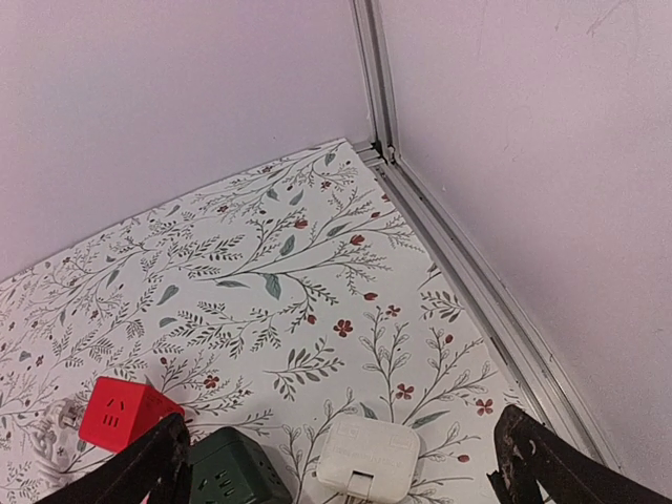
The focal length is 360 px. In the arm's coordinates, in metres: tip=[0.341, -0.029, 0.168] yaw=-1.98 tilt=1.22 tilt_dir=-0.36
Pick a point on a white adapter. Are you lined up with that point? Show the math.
White adapter: at (370, 456)
Where the gripper would land if lowered vertically: (371, 490)
Error right in the image ≈ 0.000 m
Error up in the image ≈ 0.024 m
Image right, in the arm's axes = (cos(yaw), sin(yaw)) = (cos(-1.98), sin(-1.98)) = (-0.398, -0.917)
Image up, in the arm's axes = (-sin(yaw), cos(yaw)) = (0.917, -0.398)
Move = error right × image right + error up × image up = 0.000 × (-0.398, -0.917) + 0.024 × (0.917, -0.398) = (0.022, -0.010) m
Goal = tip + move = (0.341, -0.029) + (0.022, -0.010) = (0.363, -0.039) m
Length of the move = √(0.022² + (-0.010)²) = 0.024 m
Lined up (within 0.02 m)? 0.024 ≥ 0.02, so no
